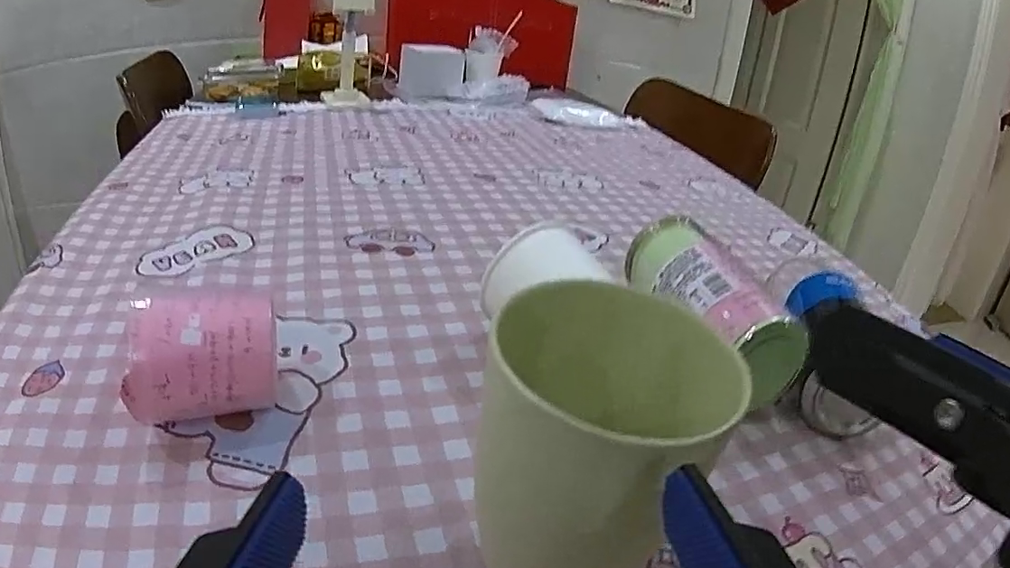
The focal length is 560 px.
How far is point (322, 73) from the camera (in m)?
0.848
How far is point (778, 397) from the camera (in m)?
0.309
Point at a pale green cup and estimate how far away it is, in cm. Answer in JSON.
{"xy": [610, 387], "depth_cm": 20.2}
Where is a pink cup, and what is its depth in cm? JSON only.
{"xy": [203, 350], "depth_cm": 21.8}
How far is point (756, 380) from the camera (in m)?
0.281
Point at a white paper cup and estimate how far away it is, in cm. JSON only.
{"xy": [545, 253], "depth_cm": 29.4}
